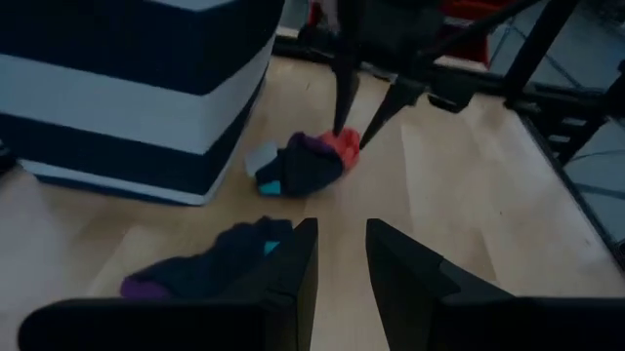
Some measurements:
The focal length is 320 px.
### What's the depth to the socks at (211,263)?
11.1 inches.

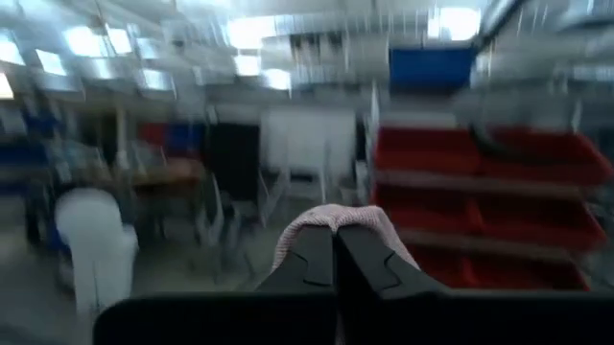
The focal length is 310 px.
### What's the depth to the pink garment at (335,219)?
3.9 inches.

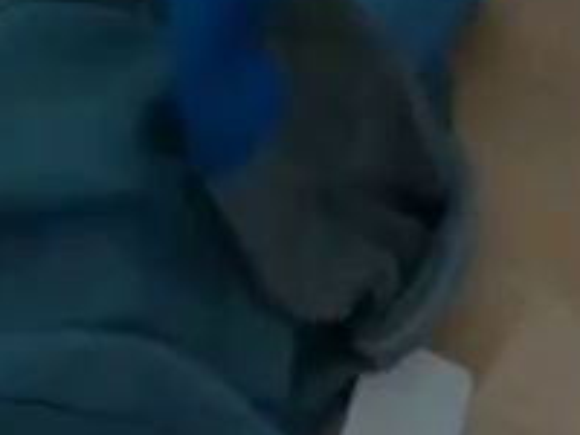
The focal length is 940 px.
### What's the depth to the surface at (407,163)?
10.3 inches.

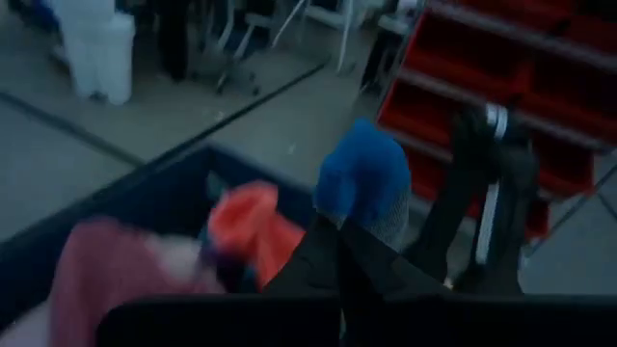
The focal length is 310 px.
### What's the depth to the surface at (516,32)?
54.5 inches.

